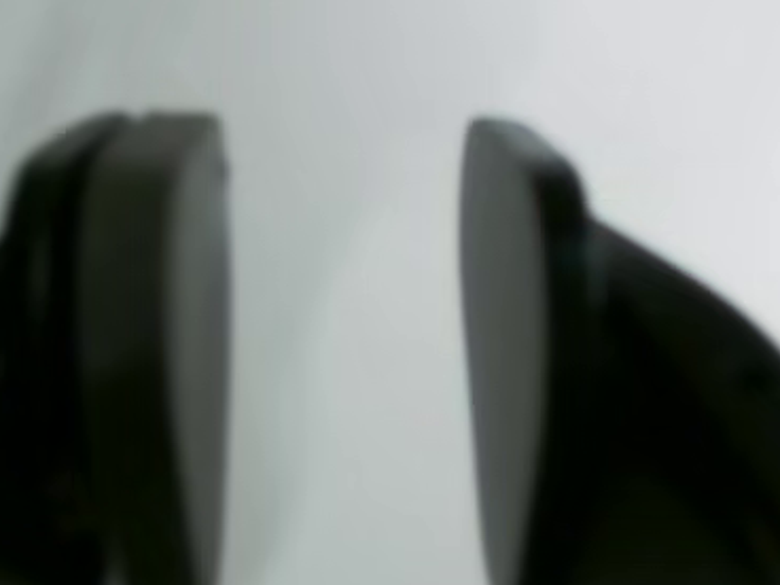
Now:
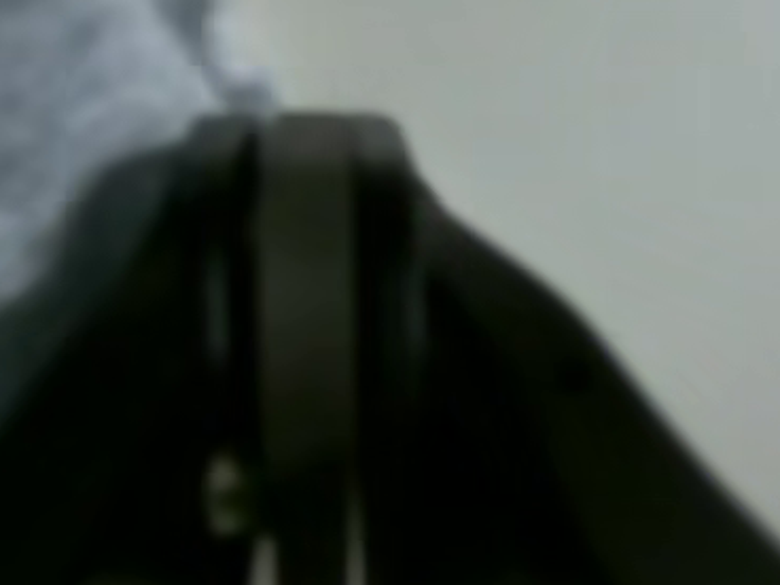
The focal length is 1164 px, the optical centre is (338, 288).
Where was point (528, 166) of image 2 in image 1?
out of view
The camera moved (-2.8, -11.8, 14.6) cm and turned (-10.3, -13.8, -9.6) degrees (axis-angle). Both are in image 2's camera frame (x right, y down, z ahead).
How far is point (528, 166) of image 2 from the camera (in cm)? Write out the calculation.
Match in image 1: out of view, so can't triangulate
Estimated depth ≈ 9.6 cm
